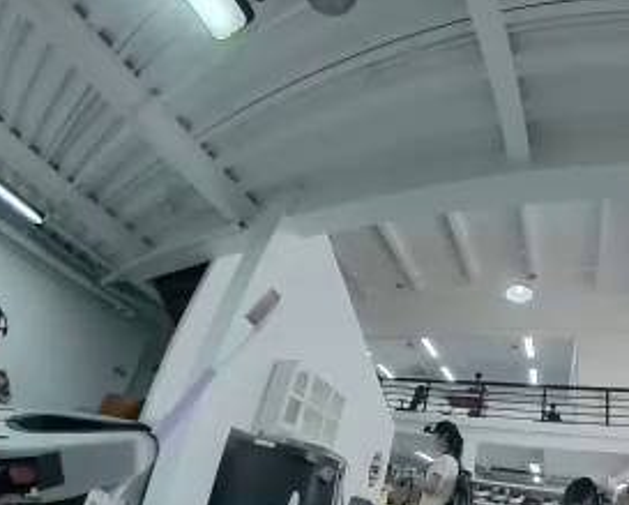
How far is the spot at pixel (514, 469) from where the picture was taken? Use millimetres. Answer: 5424 mm
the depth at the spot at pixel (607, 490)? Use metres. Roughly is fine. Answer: 0.96 m
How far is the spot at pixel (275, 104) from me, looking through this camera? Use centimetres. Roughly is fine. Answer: 200 cm
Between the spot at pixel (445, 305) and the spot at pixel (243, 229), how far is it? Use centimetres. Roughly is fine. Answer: 624 cm
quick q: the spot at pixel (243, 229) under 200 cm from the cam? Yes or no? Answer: No
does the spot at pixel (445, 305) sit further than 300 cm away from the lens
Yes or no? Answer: Yes
